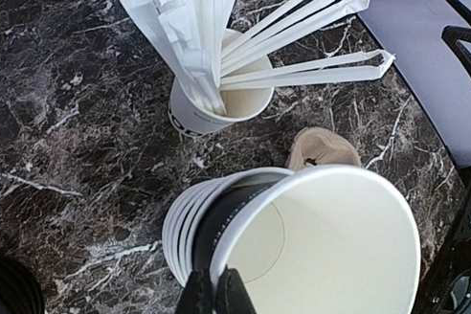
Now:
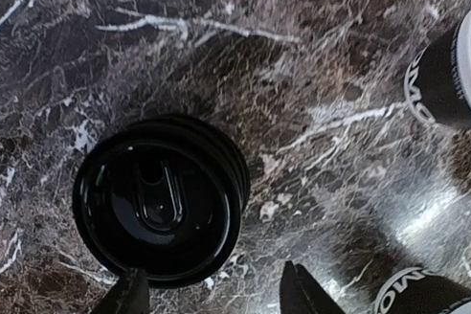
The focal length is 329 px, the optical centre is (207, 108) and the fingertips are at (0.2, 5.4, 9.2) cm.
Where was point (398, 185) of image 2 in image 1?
[166, 300]
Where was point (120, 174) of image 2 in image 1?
out of view
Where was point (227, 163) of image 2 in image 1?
[16, 298]
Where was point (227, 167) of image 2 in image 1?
[15, 302]
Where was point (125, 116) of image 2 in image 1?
out of view
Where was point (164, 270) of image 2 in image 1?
out of view
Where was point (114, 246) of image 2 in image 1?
out of view
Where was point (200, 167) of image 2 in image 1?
out of view
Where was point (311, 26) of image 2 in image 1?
[89, 182]
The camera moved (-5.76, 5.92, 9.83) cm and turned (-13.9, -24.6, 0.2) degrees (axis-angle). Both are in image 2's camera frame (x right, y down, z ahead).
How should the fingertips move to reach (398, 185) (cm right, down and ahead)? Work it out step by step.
Same point in image 1: (166, 300)
Lens distortion: too large to triangulate
Estimated depth ≈ 22.7 cm
Right of the camera ≈ 15.3 cm
Down from the camera ≈ 6.1 cm
Offset = (right, down, depth) - fingertips = (15.3, 6.1, 22.7) - (0.2, 5.4, 9.2) = (15.1, 0.7, 13.5) cm
Between the fingers? no
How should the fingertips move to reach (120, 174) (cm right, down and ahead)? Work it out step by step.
Same point in image 1: out of view, so can't triangulate
Estimated depth ≈ 17.0 cm
Right of the camera ≈ -4.7 cm
Down from the camera ≈ 3.6 cm
Offset = (right, down, depth) - fingertips = (-4.7, 3.6, 17.0) - (0.2, 5.4, 9.2) = (-4.9, -1.8, 7.8) cm
Between the fingers? no
